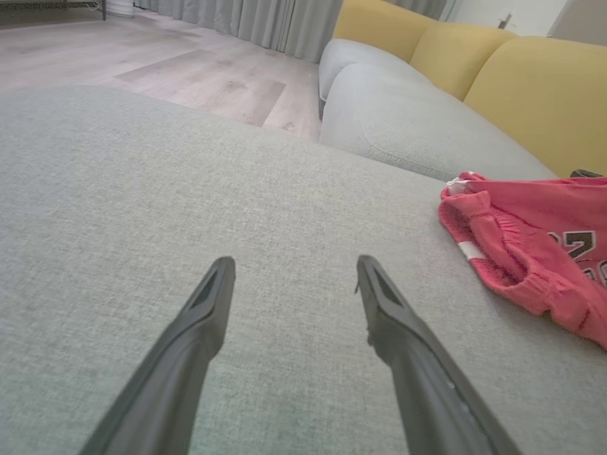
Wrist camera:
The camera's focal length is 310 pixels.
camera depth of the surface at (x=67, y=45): 1583 millimetres
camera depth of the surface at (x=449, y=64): 1719 millimetres
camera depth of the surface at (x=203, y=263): 171 millimetres
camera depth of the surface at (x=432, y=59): 1995 millimetres
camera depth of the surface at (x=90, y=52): 1593 millimetres
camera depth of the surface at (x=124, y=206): 189 millimetres
